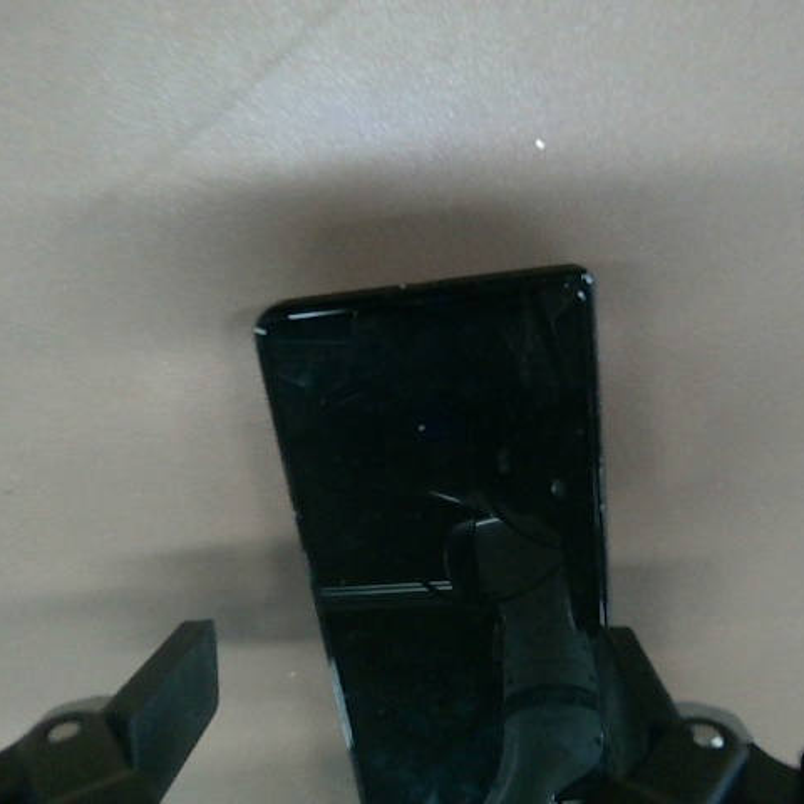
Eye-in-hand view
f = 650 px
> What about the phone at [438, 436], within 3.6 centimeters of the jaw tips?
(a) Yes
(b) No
(b)
